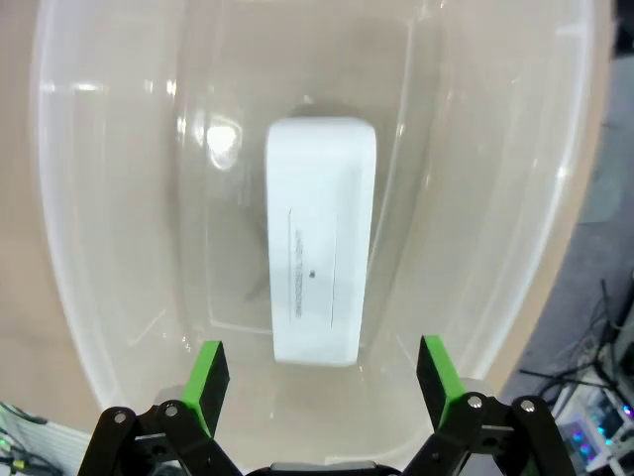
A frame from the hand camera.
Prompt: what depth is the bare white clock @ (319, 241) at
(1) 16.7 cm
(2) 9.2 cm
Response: 1

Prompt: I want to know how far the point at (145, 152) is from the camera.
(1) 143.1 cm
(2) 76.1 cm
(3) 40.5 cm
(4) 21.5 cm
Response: 4

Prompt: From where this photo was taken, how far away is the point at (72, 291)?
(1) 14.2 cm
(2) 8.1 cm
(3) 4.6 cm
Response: 1

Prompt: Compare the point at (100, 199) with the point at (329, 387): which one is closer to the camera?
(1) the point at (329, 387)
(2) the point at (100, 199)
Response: 2

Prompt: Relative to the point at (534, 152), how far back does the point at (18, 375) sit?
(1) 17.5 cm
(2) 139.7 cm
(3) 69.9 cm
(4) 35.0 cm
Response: 1

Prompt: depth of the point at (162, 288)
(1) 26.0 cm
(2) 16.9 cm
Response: 1

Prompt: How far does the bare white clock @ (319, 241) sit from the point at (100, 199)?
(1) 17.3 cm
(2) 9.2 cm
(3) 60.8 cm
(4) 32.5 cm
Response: 1

